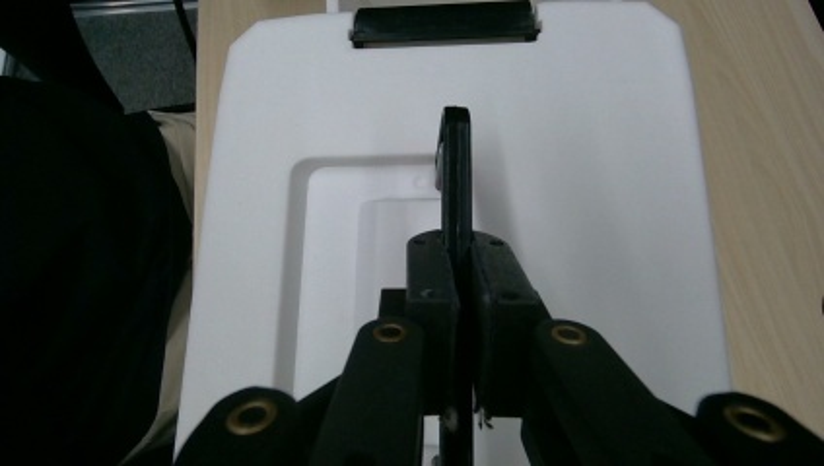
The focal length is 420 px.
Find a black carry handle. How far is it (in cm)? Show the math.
Pixel: (496, 20)
Edges: (354, 28), (534, 20)
Span in the image = √((534 - 354)² + (28 - 20)²) = 180 px
True span ≈ 6.3 cm
Depth = focal length × true span / span in the image = 420 × 6.3 / 180 = 14.7 cm
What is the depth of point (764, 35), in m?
0.41
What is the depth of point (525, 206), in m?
0.14
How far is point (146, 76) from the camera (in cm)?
117.1
